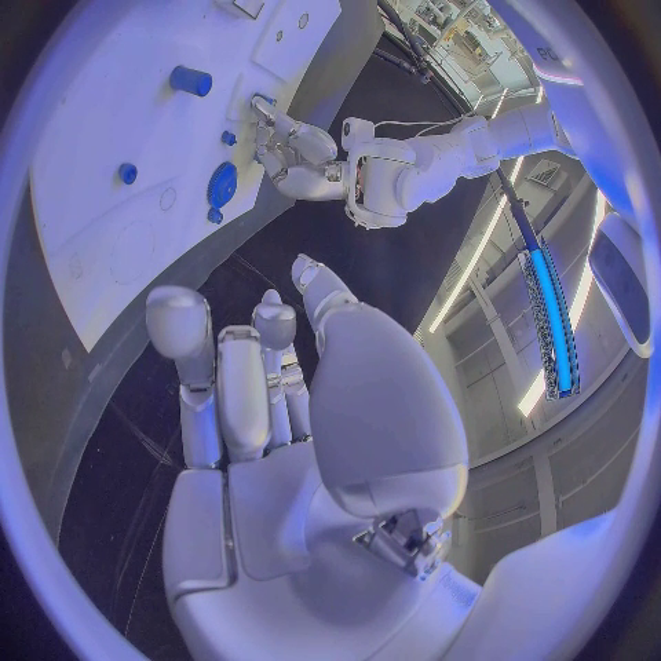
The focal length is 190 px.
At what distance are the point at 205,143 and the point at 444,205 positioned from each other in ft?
4.302

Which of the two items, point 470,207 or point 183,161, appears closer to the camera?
point 183,161

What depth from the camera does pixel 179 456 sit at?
0.508 meters

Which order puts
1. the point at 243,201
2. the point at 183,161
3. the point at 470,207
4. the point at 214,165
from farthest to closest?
the point at 470,207
the point at 243,201
the point at 214,165
the point at 183,161

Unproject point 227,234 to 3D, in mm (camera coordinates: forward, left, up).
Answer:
(354, 210, 167)

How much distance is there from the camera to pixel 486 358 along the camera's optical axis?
6.461ft

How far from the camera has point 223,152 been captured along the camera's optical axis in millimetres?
192

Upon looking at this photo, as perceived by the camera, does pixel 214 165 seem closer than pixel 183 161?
No

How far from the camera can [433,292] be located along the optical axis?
45.97 inches

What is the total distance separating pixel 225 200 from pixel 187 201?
0.221 ft

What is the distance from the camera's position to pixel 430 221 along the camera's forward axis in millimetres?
985

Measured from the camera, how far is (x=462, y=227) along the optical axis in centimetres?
103.2

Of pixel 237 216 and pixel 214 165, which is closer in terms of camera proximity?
pixel 214 165

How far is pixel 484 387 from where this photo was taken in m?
1.909

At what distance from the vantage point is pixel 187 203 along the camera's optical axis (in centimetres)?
18.4

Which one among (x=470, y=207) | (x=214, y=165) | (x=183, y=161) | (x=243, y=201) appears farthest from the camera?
(x=470, y=207)

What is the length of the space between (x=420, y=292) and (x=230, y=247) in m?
1.176

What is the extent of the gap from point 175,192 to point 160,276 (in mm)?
104

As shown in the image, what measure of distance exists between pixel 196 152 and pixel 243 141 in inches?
3.85

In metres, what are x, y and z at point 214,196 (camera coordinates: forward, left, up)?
(0.215, 0.160, 0.156)

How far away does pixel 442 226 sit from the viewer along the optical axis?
1009 mm

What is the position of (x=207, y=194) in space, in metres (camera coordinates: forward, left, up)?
(0.213, 0.172, 0.159)

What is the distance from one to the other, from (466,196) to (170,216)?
1.565m
